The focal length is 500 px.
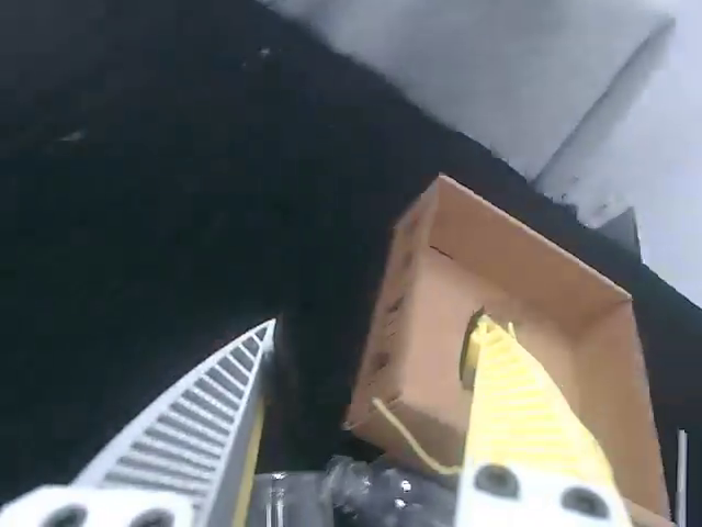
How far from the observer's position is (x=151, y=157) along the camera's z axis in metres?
0.279

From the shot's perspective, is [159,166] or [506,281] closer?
[159,166]

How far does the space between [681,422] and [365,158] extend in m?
0.296

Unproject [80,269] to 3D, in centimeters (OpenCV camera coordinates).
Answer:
(-11.7, 0.6, 22.6)

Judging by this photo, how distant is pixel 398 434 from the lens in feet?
0.719

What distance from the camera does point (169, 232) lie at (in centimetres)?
25.7

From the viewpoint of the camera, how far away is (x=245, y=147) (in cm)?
31.5

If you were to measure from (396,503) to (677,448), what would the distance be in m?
0.252

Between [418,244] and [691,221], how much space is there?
3.688ft

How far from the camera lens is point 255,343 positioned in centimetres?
11.5

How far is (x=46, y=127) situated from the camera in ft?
0.851

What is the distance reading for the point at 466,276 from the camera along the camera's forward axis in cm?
33.4

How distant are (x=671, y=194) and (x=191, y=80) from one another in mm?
1267

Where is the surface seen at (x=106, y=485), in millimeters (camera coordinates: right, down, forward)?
(-34, 34, 74)

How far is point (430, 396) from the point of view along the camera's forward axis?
0.269 m

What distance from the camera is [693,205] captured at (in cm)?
113.2

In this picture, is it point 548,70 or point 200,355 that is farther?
point 548,70

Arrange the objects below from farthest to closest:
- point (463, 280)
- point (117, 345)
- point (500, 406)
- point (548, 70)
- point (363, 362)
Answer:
point (548, 70) > point (463, 280) > point (363, 362) > point (117, 345) > point (500, 406)

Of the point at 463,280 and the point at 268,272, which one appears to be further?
the point at 463,280

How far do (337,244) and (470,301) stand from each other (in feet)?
0.314

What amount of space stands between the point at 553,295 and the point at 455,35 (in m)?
0.225

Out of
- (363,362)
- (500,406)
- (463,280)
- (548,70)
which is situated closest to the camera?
(500,406)

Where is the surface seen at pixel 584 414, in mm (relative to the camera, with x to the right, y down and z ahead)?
(153, 99, 313)
